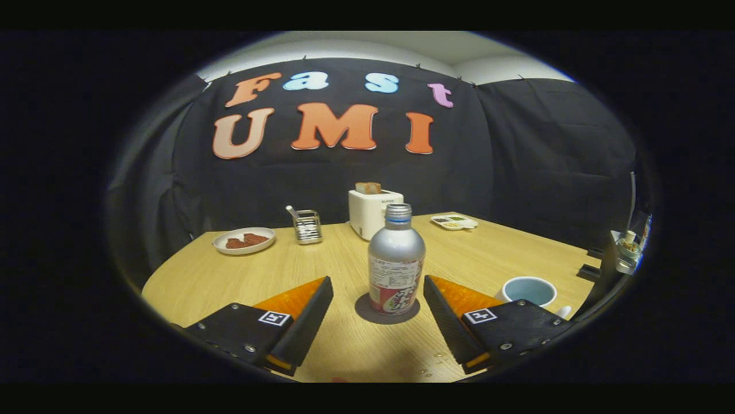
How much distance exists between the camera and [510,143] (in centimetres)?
68.1

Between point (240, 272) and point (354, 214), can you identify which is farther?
point (354, 214)

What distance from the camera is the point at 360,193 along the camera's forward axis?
575 millimetres

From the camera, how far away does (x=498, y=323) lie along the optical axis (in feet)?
0.199

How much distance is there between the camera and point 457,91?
685 millimetres

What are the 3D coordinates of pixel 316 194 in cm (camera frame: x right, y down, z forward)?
(-20.7, -8.8, 67.8)

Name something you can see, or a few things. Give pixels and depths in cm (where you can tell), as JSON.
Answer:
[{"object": "silver bottle", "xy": [396, 261], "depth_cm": 19.0}, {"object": "dark round coaster", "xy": [390, 319], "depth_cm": 22.0}, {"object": "small tray", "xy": [455, 222], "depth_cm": 62.3}, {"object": "wire holder", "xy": [307, 225]}, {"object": "white toaster", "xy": [370, 212], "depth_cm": 48.5}, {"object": "pale blue cup", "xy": [529, 290]}]

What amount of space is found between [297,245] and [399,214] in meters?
0.380

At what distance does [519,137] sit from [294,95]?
1.010m

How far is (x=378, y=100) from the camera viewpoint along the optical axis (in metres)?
0.621

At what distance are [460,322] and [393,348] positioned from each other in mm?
148

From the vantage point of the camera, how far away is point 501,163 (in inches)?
30.86

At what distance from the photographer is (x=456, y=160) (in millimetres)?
779

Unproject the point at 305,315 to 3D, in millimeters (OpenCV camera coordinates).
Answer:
(-38, 66, 88)

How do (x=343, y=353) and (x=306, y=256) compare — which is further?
(x=306, y=256)

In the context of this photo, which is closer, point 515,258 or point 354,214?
point 515,258

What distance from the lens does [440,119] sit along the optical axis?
27.72 inches

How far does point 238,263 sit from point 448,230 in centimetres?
62.8
